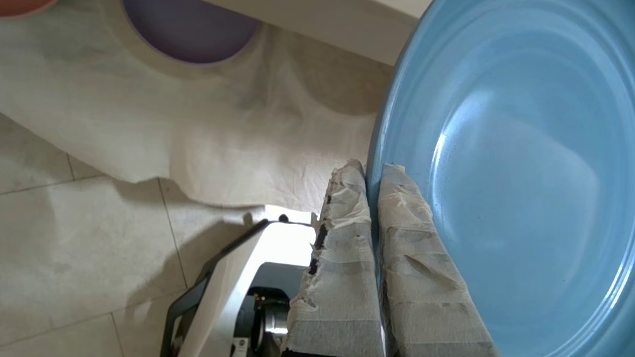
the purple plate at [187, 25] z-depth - 0.606 meters
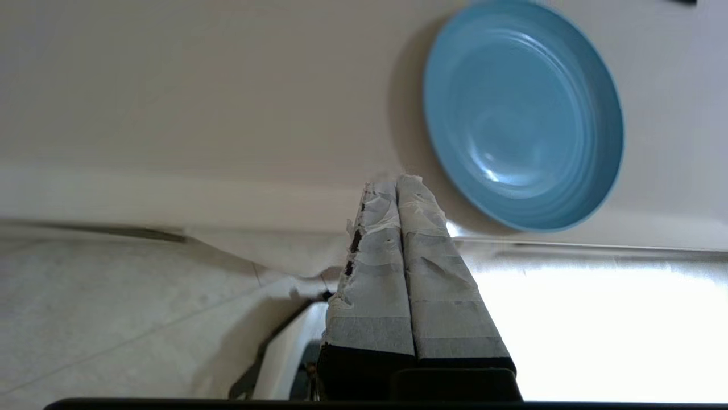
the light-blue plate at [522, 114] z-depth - 0.316 meters
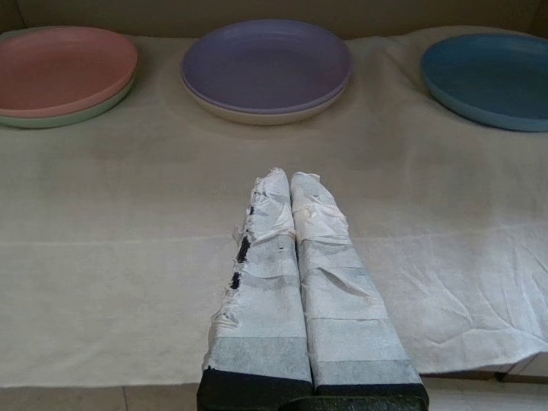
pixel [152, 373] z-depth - 0.427 meters
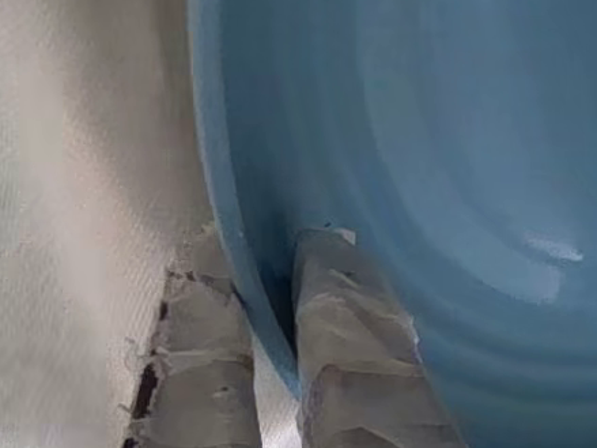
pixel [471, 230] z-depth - 0.180 meters
